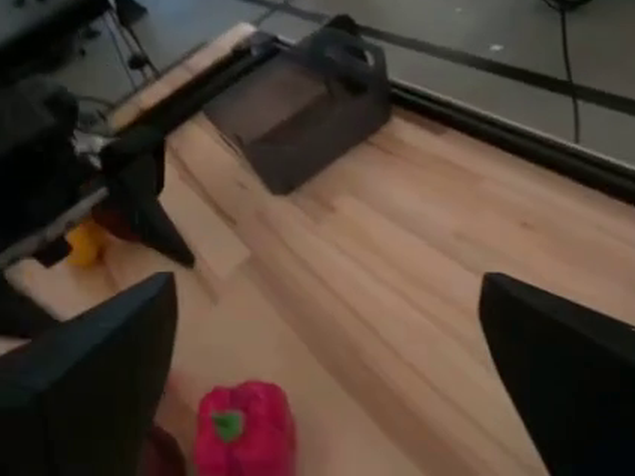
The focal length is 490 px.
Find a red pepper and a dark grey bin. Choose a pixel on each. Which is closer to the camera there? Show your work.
Red pepper: at (245, 446), depth ≈ 30.8 cm
Dark grey bin: at (305, 108), depth ≈ 64.4 cm
Compare the depths: 30.8 < 64.4
Closer to the camera: red pepper
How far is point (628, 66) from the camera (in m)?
1.633
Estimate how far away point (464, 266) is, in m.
0.415
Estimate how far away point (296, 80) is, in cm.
66.9
